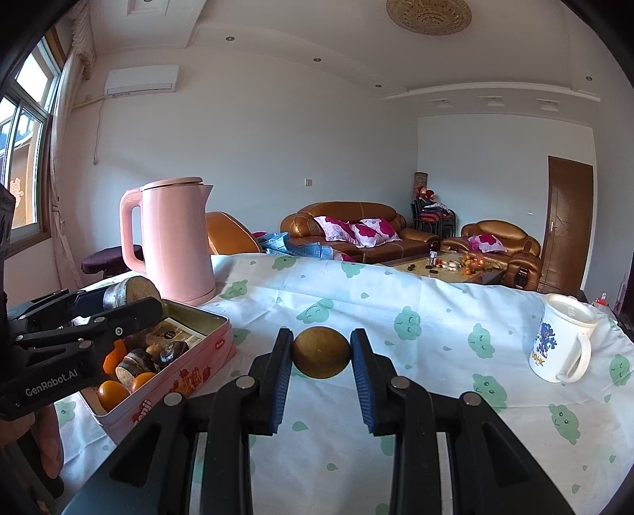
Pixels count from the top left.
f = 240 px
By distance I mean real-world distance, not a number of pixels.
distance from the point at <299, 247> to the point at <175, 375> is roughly 153.1 cm
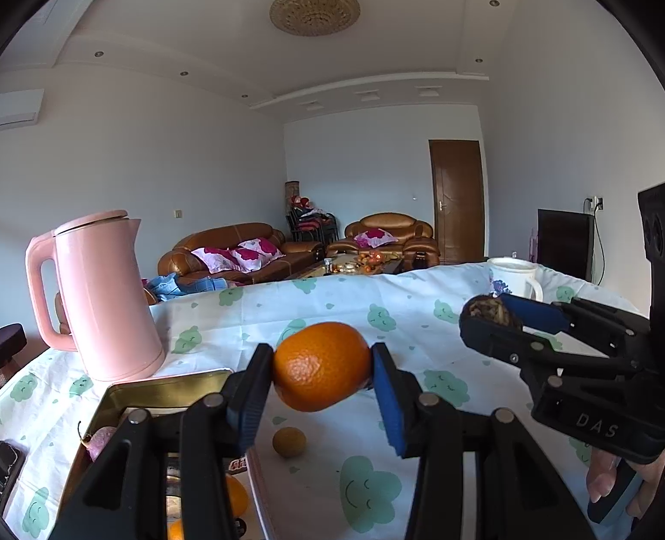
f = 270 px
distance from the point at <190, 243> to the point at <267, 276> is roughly 92.1 cm
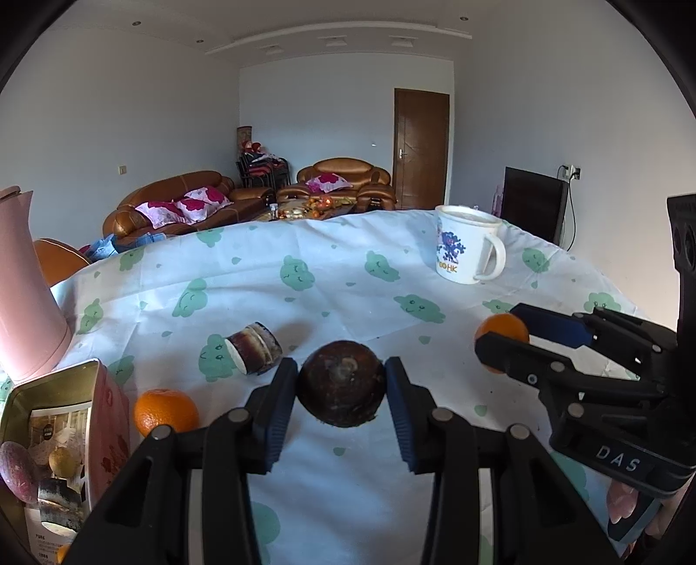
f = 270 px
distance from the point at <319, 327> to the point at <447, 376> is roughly 13.2 cm
